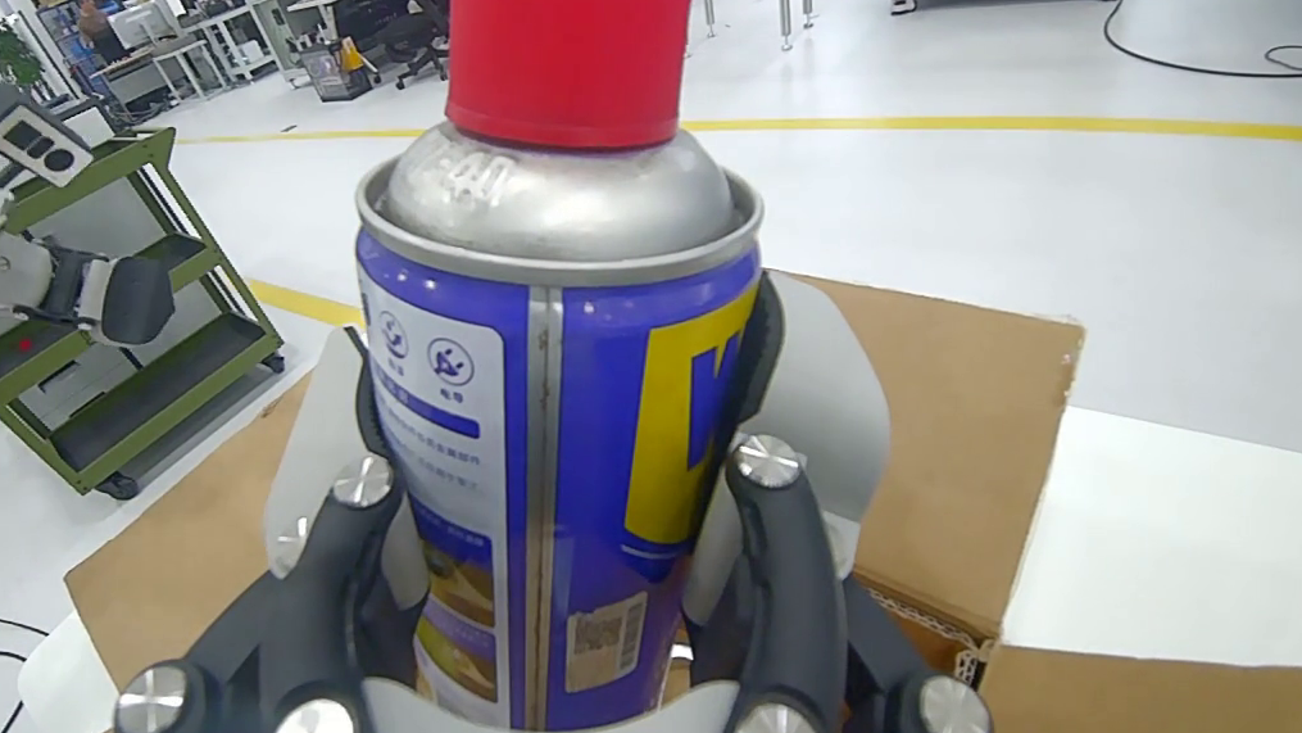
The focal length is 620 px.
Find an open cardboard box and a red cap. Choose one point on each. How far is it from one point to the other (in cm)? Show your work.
Open cardboard box: pixel (929, 396), depth ≈ 24.4 cm
Red cap: pixel (571, 23), depth ≈ 7.3 cm
Offset in the image plane ≈ 16.0 cm
Depth offset = 24.4 - 7.3 = 17.1 cm
Distance = sqrt(offset in the image plane^2 + depth offset^2) = sqrt(16.0^2 + 17.1^2) = 23.4 cm
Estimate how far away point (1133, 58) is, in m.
1.952
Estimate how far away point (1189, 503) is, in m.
0.357
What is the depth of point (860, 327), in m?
0.265
